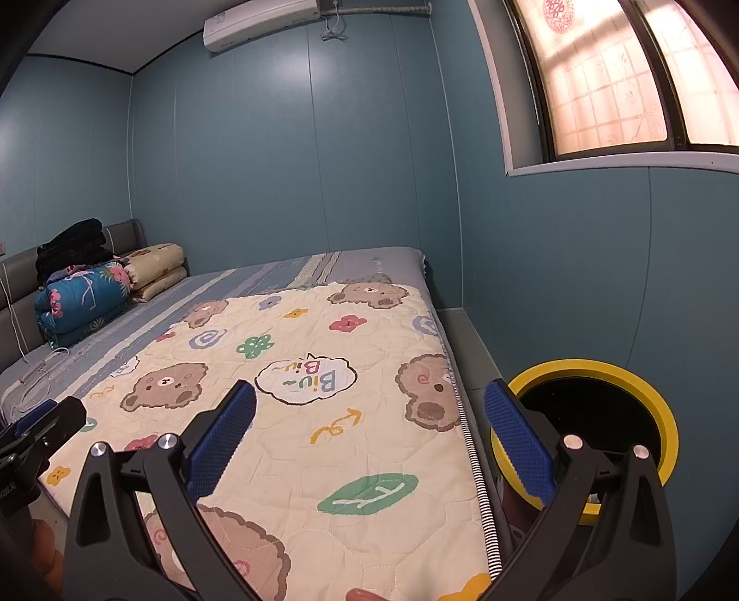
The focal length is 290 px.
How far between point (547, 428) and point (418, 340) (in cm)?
48.3

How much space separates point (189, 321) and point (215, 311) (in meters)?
0.105

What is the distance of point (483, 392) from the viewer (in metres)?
1.084

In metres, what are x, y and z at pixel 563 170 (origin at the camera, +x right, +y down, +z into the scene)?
(0.473, -0.317, 0.529)

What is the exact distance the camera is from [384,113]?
1510 mm

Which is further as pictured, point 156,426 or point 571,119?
point 571,119

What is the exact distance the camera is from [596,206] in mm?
433

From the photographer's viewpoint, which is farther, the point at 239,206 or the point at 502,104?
the point at 239,206

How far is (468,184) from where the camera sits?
140.7 centimetres

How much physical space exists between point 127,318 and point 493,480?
1.707 metres

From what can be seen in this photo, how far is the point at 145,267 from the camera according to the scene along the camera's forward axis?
1.414 metres

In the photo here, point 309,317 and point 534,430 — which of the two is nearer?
point 534,430

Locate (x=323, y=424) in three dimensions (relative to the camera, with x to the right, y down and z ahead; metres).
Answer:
(-0.067, 0.174, 0.368)

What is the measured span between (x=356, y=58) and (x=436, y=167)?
0.944 m

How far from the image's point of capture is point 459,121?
51.89 inches

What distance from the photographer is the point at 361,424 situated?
1.176 ft

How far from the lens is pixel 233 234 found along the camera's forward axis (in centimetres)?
185.2

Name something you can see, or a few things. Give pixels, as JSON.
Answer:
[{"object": "bin", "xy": [647, 397]}]
